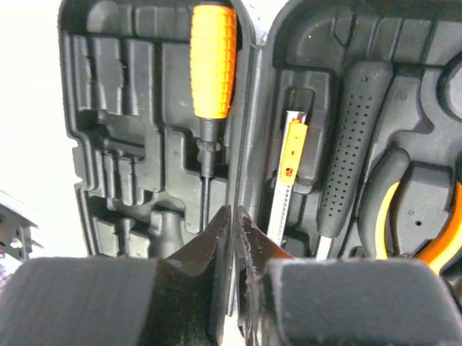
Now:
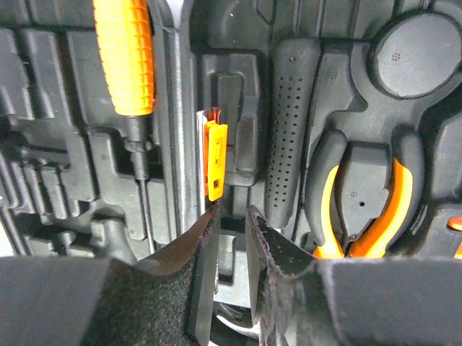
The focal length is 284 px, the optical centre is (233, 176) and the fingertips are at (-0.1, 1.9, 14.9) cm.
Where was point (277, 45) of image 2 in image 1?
[350, 65]
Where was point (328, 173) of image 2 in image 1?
[387, 189]
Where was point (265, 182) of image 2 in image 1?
[322, 192]
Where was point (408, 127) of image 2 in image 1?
out of view
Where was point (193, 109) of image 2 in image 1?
[266, 118]
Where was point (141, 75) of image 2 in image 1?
[223, 83]
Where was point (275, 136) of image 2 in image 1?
[338, 149]
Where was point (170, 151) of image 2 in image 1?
[238, 153]
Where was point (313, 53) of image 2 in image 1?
[385, 75]
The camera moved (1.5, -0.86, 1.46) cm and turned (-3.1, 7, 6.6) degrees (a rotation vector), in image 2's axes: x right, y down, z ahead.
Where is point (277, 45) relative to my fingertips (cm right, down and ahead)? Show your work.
In image 1: (350, 65)
Lens distortion: small
Without the rotation = (350, 65) rotated by (3.1, -7, -6.6) degrees = (300, 41)
Disparity in x = 300 - 277 = 23 px
Pixels from centre = 300 - 233 = 67 px
Depth = (focal length × move right - pixels from centre × move ahead) / disparity = (284 × 1.5 - 67 × 1.46) / 23 = (426 - 97.82) / 23 = 328.18 / 23 = 14.3 cm
Right of the camera = (x - centre x) × depth / focal length = (277 - 233) × 14.3 / 284 = 2.2 cm
Down from the camera = (y - centre y) × depth / focal length = (45 - 176) × 14.3 / 284 = -6.6 cm
From the fingertips = (right, down, depth) - fingertips = (2.2, -6.6, 14.3) - (-0.1, 1.9, 14.9) = (2.3, -8.5, -0.6) cm
Is that point where the fingertips would close? no
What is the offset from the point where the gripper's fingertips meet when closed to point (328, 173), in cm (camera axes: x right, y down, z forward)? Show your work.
In image 1: (387, 189)
Lens distortion: small, but the point shifts too little to triangulate reliably
Depth ≈ 14.6 cm
Right of the camera = (x - centre x) × depth / focal length = (328 - 233) × 14.6 / 284 = 4.9 cm
Down from the camera = (y - centre y) × depth / focal length = (173 - 176) × 14.6 / 284 = -0.2 cm
From the fingertips = (right, down, depth) - fingertips = (4.9, -0.2, 14.6) - (-0.1, 1.9, 14.9) = (5.0, -2.1, -0.3) cm
Is that point where the fingertips would close? maybe
